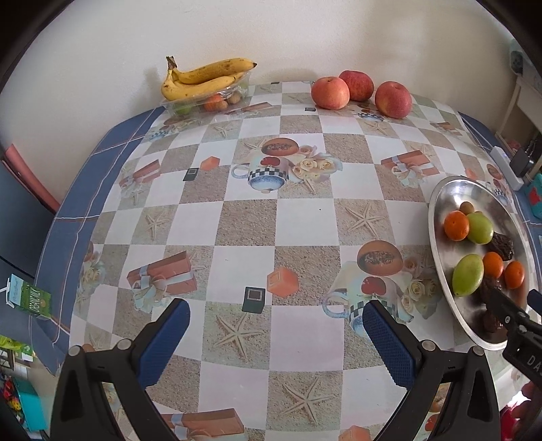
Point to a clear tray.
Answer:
(175,106)

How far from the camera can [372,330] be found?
0.093m

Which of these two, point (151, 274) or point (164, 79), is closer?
point (151, 274)

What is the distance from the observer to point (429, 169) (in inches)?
9.46

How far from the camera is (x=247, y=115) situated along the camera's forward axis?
337mm

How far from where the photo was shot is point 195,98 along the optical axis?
324mm

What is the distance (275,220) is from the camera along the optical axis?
231 mm

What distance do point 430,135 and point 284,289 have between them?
0.383 metres

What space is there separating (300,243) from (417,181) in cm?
19.5

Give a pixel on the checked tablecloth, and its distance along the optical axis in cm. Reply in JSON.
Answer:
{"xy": [247, 220], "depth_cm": 23.4}

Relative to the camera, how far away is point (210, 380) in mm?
158

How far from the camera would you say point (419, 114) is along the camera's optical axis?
0.326 metres

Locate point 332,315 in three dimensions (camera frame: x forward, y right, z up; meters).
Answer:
(0.176, 0.053, -0.070)

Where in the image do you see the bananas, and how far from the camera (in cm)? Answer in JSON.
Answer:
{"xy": [203, 80], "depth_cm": 32.9}

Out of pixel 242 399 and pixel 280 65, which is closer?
pixel 242 399

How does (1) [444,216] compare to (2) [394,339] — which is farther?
(1) [444,216]

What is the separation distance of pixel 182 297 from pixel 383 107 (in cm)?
44.9

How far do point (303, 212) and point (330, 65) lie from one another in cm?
41.8

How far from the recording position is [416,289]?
0.176 m

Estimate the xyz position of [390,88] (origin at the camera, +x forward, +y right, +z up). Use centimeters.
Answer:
(26.8, 21.7, 28.0)
